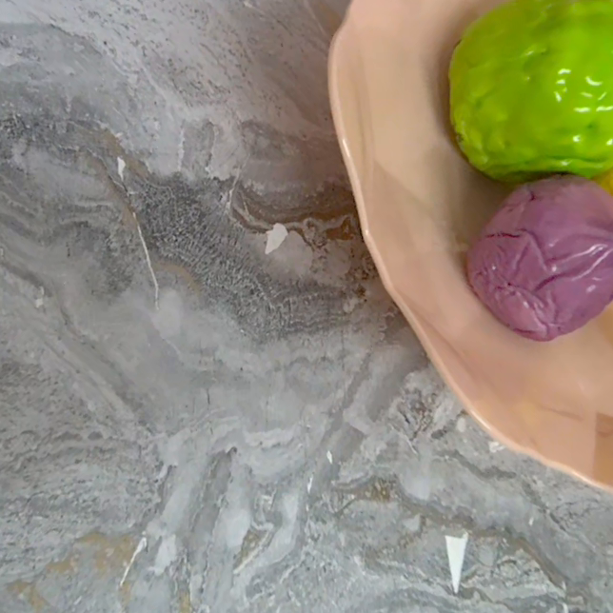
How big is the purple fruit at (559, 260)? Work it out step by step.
Physical size ≈ 4.9 cm
Opposite edges: (500, 208), (607, 304)
Size in pixels = √((607 - 500)² + (304 - 208)²) = 144 px
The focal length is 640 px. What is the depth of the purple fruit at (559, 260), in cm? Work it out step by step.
Depth = focal length × physical size / size in pixels = 640 × 4.9 / 144 = 21.8 cm
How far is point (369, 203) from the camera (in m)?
0.200
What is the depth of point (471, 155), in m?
0.253
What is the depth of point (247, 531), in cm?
21.9
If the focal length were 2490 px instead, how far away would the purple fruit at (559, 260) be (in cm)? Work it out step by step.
Depth = focal length × physical size / size in pixels = 2490 × 4.9 / 144 = 84.7 cm
